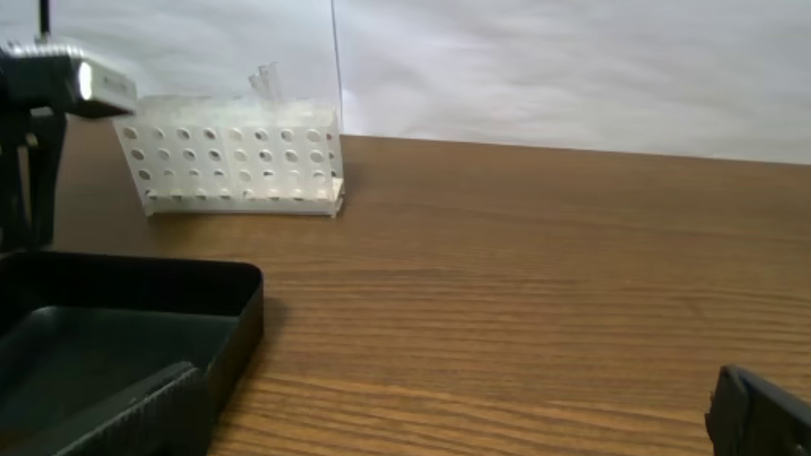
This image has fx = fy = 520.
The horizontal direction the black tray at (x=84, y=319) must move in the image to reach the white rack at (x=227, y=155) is right.
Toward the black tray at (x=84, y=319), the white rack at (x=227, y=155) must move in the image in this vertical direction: down.
